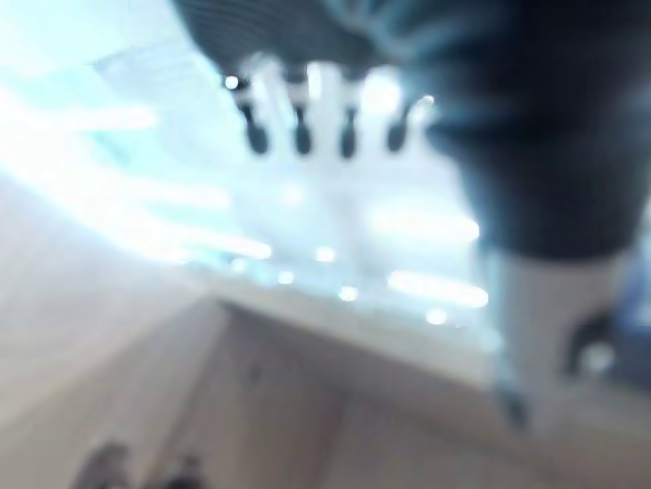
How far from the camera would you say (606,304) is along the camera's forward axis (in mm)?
117

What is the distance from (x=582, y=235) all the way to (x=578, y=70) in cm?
5.0

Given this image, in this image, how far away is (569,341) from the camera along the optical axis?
0.433 feet

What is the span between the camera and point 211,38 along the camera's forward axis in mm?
134

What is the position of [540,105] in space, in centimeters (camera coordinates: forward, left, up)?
(8.5, -5.5, 4.2)

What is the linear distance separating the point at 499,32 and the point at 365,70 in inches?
1.47

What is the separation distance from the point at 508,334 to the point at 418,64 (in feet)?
0.379

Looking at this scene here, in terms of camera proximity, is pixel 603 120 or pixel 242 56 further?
pixel 242 56

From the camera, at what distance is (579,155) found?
89mm

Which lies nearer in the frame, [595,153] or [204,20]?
[595,153]

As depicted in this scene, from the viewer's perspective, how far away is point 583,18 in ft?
0.233

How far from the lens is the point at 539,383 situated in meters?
0.152

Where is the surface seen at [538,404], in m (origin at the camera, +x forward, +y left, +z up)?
(0.161, -0.104, -0.072)

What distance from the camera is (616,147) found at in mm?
87

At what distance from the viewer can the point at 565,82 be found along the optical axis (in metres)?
0.080

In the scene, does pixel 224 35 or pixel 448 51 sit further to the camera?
pixel 224 35

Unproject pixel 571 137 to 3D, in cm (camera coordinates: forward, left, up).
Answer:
(8.7, -6.5, 3.4)

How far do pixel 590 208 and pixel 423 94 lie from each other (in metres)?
0.062

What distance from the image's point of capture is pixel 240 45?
0.137 meters

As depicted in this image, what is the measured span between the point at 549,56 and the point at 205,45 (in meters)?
0.129

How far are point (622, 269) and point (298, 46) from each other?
0.481ft
